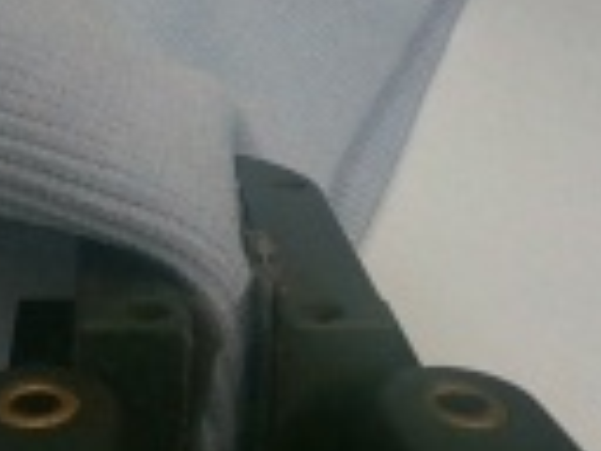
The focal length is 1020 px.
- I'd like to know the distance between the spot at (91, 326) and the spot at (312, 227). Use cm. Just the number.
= 2.8
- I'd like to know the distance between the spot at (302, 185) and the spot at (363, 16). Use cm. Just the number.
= 5.7
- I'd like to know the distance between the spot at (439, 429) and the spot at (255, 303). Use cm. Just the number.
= 2.3
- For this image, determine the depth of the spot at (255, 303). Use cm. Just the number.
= 9.2
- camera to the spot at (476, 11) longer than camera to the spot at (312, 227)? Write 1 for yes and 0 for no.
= 1
